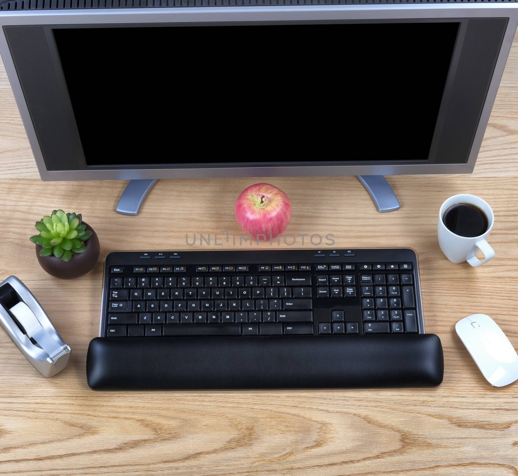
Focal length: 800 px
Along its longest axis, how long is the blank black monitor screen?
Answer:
19.8 inches
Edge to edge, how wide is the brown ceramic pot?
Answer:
3.2 inches
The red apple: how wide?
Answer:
3.2 inches
